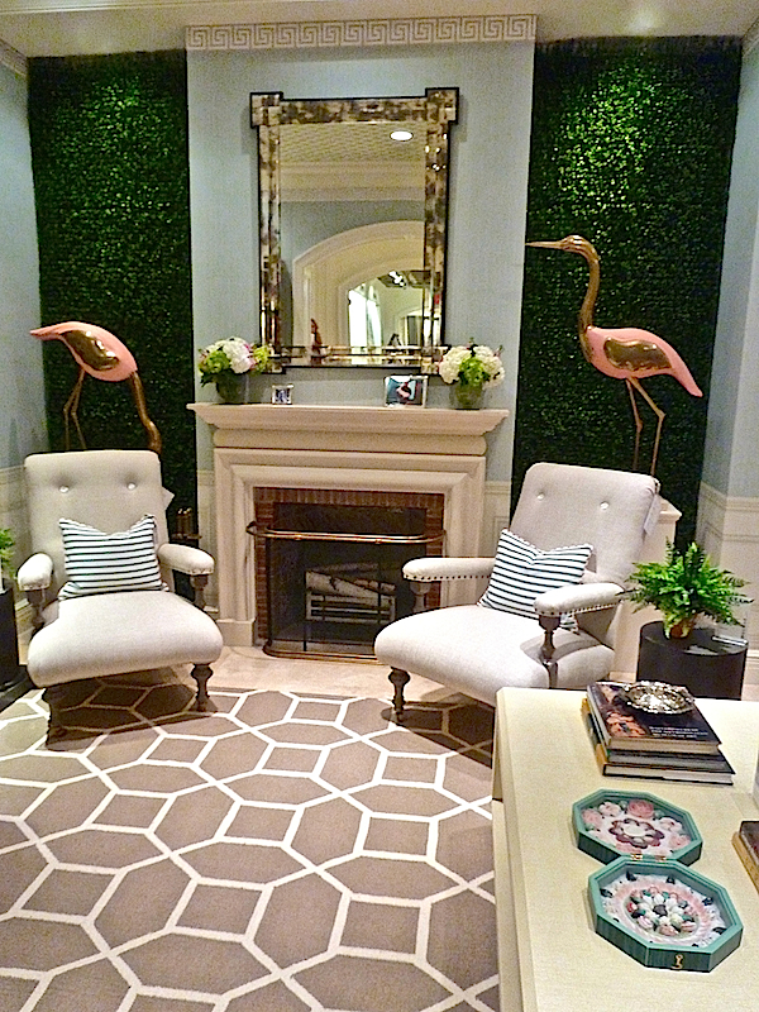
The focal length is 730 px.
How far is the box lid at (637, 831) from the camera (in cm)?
130.1
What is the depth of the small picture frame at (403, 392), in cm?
374.5
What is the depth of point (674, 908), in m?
1.087
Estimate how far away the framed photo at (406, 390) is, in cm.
374.5
